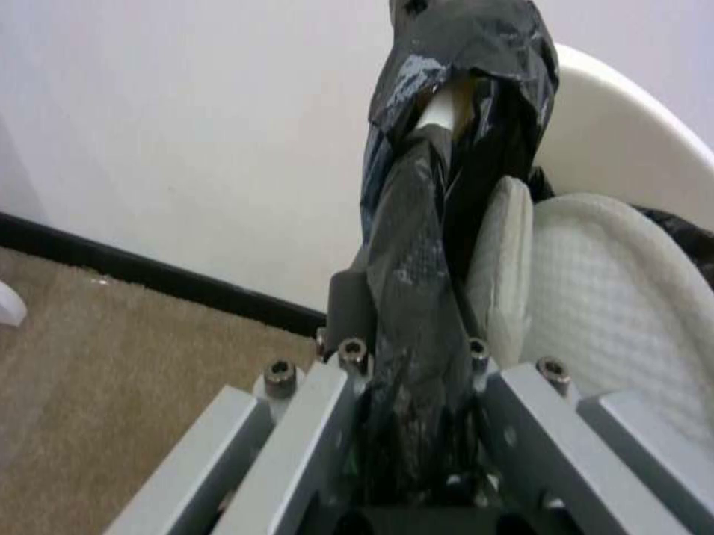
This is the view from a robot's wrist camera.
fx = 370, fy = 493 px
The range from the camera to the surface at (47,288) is 22.8 in.
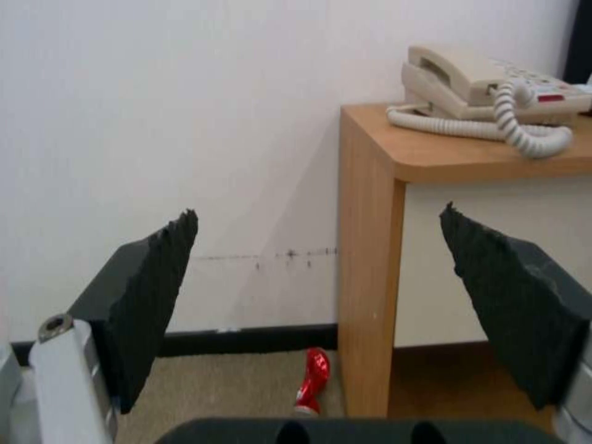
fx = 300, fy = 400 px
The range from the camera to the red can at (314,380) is 26.0 in.
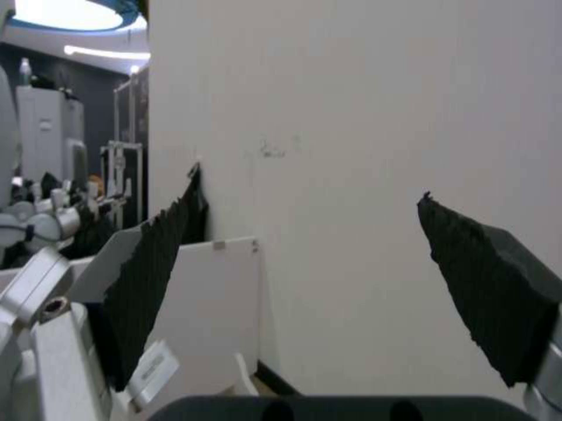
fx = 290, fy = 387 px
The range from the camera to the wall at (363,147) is 30.4 in.
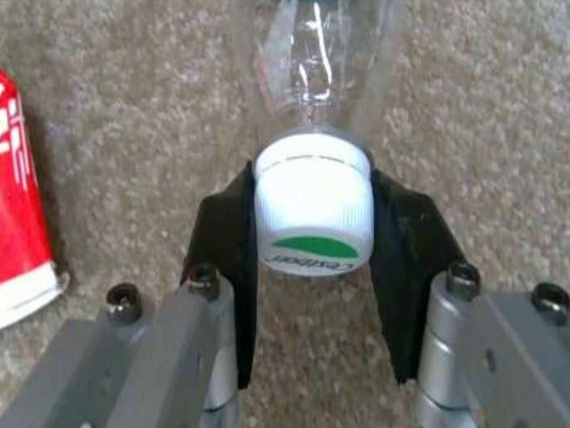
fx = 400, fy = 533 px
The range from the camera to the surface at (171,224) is 5.6 in.
